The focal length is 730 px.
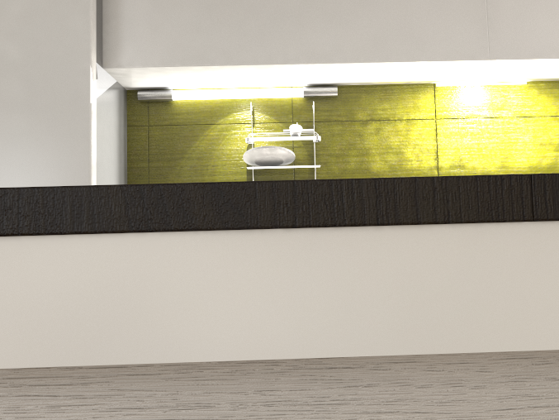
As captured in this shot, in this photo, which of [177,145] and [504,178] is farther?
[177,145]

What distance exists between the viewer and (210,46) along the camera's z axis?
2.33 meters

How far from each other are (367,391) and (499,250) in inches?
12.2

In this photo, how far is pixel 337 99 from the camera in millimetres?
2647

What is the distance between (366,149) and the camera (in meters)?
2.64

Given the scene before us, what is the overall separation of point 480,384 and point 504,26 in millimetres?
1612

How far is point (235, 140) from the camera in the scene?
8.69 feet

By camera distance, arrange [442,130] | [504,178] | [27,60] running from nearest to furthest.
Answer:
1. [504,178]
2. [27,60]
3. [442,130]

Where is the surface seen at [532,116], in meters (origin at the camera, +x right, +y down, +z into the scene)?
(0.93, -0.34, 2.63)

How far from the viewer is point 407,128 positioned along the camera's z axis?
2636mm

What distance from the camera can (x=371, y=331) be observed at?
81 centimetres

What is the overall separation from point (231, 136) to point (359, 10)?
2.16 ft

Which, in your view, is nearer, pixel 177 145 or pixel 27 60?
pixel 27 60

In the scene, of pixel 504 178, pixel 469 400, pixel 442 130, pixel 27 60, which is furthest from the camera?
pixel 442 130

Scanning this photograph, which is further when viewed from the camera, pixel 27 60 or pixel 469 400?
pixel 27 60

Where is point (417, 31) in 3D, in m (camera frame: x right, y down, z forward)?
(0.44, -0.58, 2.31)

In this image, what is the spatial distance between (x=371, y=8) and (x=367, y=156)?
1.82 feet

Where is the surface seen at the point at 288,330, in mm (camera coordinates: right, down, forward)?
(10, 131, 809)

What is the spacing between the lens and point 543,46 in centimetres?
230

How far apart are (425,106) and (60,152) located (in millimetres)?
1278

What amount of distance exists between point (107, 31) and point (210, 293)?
1727 millimetres

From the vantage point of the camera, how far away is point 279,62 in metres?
2.32

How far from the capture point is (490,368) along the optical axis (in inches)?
39.6
